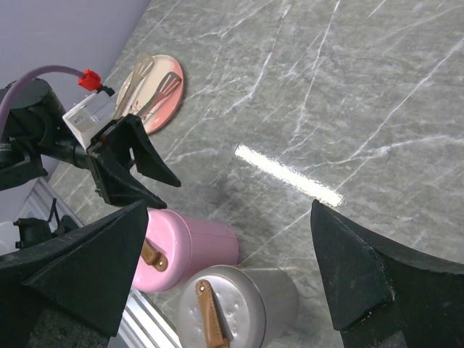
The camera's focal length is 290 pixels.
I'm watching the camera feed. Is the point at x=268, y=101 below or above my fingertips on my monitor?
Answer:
Above.
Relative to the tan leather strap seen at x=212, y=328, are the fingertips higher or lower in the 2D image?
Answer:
Higher.
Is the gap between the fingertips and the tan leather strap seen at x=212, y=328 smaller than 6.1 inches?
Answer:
No.
